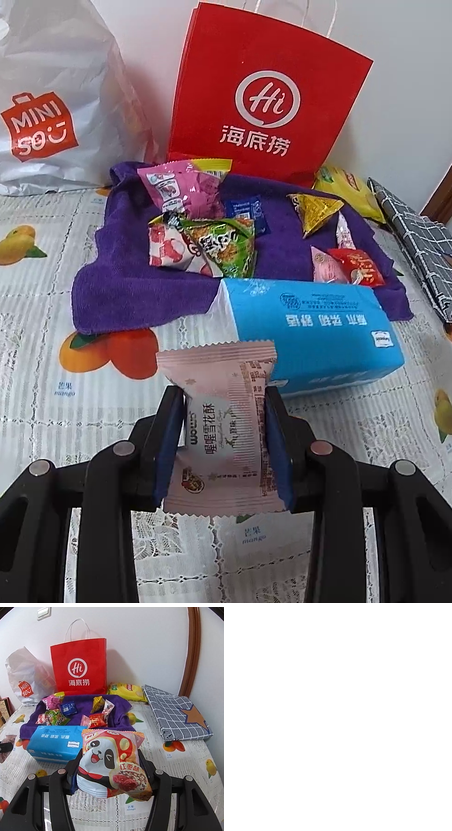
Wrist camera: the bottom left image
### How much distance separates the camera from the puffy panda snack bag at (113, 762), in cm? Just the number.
7.6

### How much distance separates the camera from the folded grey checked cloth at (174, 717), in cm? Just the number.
35.7

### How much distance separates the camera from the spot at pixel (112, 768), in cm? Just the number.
7.1

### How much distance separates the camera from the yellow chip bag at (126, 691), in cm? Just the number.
46.5

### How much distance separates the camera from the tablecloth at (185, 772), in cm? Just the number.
20.5

